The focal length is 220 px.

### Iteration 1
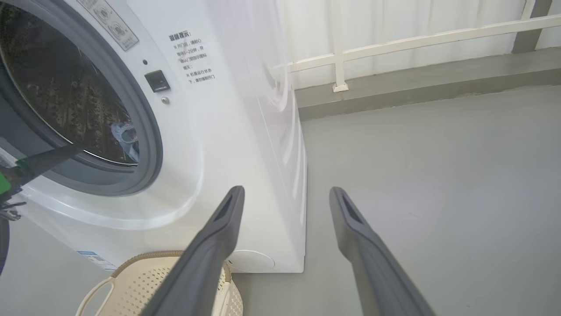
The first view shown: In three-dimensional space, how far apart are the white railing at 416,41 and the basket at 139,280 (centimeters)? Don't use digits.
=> One hundred twenty centimetres.

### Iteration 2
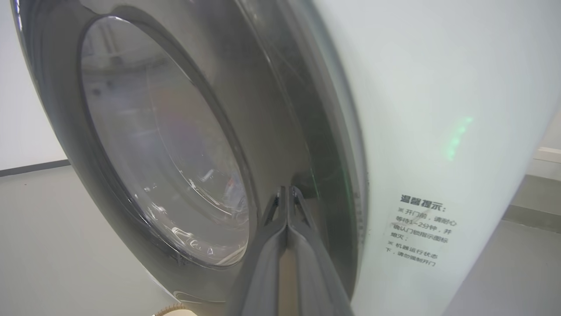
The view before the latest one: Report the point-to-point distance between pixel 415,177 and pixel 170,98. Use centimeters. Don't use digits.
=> Sixty-four centimetres.
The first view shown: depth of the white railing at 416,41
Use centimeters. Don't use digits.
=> Eighty-three centimetres.
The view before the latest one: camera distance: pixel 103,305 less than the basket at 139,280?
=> Yep.
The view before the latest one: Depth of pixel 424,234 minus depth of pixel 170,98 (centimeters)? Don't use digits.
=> Twenty-two centimetres.
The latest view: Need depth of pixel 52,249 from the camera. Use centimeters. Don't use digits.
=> Seventy-three centimetres.
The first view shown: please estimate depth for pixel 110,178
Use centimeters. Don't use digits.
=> Thirty-eight centimetres.
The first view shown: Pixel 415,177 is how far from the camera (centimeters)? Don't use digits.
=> Sixty centimetres.
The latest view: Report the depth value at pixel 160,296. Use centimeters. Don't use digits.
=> Fifty-six centimetres.
